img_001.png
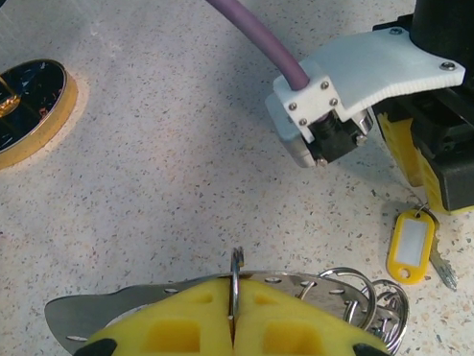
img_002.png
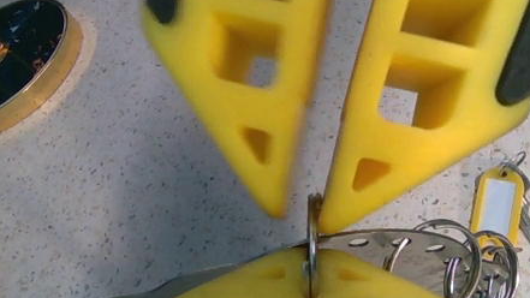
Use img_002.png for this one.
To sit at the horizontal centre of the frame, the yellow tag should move left.
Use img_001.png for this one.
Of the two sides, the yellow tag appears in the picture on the right.
